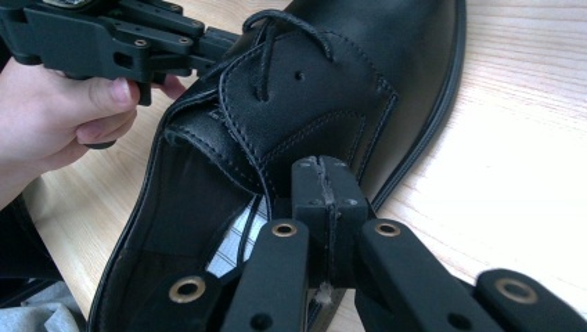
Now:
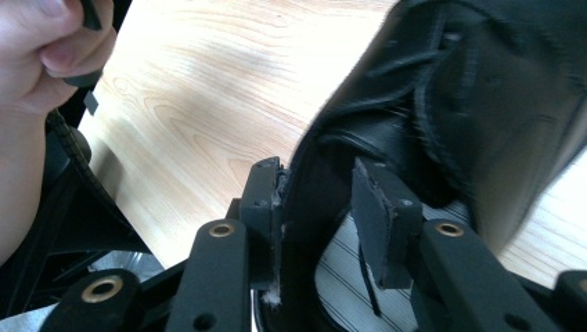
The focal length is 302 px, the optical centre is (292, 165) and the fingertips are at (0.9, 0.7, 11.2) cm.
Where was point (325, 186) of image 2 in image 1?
[200, 197]
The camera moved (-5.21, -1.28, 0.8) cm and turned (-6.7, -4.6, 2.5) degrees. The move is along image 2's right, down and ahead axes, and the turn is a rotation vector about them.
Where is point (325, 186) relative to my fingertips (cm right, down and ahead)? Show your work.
Same point in image 1: (200, 197)
Lens distortion: small
Without the rotation = (200, 197) rotated by (6.7, 4.6, -2.5) degrees = (227, 165)
Shift in x = 227 − 325 = -98 px
Pixels from centre = 227 − 292 = -65 px
Depth = (focal length × move right − pixels from centre × move ahead) / shift = (302 × (-5.21) − (-65) × 0.8) / (-98) = (-1573.42 − (-52)) / (-98) = -1521.42 / (-98) = 15.5 cm
Right of the camera = (x − centre x) × depth / focal length = (325 − 292) × 15.5 / 302 = 1.7 cm
Down from the camera = (y − centre y) × depth / focal length = (186 − 165) × 15.5 / 302 = 1.1 cm
From the fingertips = (right, down, depth) − fingertips = (1.7, 1.1, 15.5) − (0.9, 0.7, 11.2) = (0.8, 0.4, 4.3) cm
Would closing now pinch that exact spot? no
